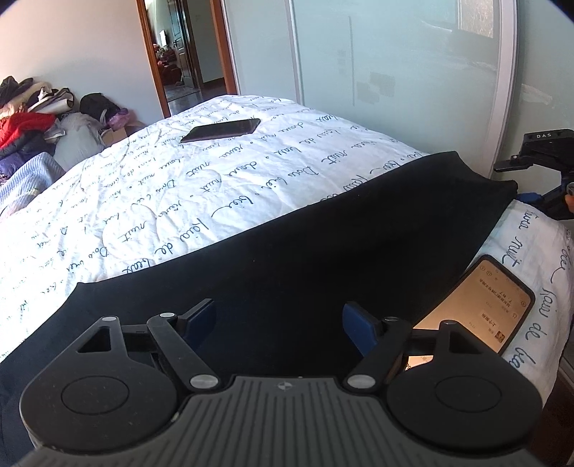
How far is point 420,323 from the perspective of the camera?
17.8 centimetres

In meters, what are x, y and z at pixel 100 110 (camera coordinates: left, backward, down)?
(1.533, -1.667, -1.091)

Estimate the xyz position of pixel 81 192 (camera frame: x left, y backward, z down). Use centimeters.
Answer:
(41.0, -42.6, -9.7)

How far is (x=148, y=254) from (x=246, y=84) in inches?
56.25

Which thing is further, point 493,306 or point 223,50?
point 223,50

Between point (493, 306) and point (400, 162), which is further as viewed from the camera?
point (400, 162)

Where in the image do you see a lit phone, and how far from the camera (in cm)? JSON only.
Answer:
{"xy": [481, 308], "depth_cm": 17.0}

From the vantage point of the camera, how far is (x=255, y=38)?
1.02m

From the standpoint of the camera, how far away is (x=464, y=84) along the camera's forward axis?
402 millimetres

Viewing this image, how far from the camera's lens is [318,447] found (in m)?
0.04

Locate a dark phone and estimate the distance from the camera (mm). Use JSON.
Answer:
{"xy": [222, 129], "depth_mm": 498}

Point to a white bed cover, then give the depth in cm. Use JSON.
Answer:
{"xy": [179, 187], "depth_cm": 36.2}

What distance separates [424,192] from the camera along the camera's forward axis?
0.917ft

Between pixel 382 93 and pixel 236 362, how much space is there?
73.4cm

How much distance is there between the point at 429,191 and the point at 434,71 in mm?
409

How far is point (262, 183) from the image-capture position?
0.33m

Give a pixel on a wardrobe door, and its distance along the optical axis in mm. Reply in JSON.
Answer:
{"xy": [394, 72], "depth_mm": 546}

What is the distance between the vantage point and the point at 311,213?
26.3cm

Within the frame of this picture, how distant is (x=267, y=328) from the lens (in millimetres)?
182

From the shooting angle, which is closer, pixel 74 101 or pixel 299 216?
pixel 299 216

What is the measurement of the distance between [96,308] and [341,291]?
0.772 feet
